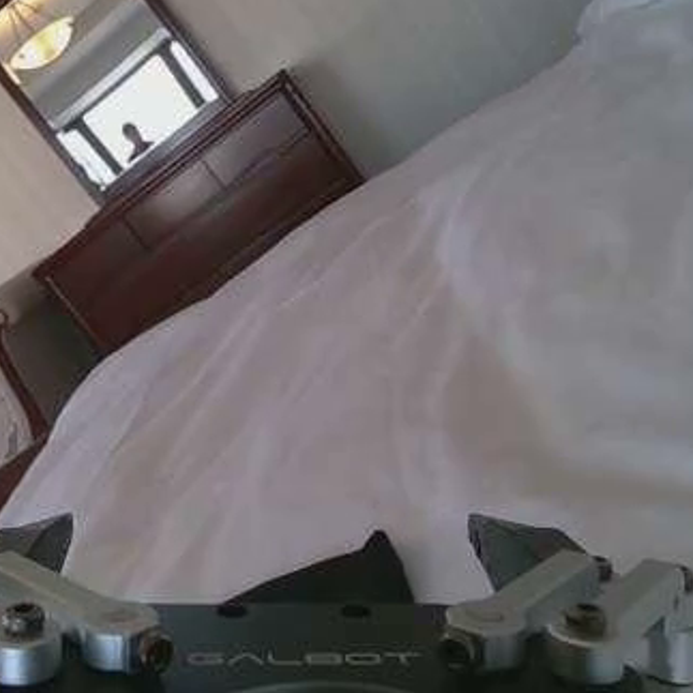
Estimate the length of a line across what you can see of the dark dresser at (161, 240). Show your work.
Physical size ≈ 113.0 cm
Edge pixels: (68, 309), (322, 123)
Size in pixels = sqrt((322 - 68)^2 + (309 - 123)^2) = 315 px
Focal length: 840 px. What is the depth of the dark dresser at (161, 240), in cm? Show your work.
Depth = focal length * physical size / size in pixels = 840 * 113.0 / 315 = 301.3 cm
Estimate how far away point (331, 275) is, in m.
0.914
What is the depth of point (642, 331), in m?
0.410
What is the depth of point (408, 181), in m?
1.150
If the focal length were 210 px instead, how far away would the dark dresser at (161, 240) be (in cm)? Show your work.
Depth = focal length * physical size / size in pixels = 210 * 113.0 / 315 = 75.3 cm
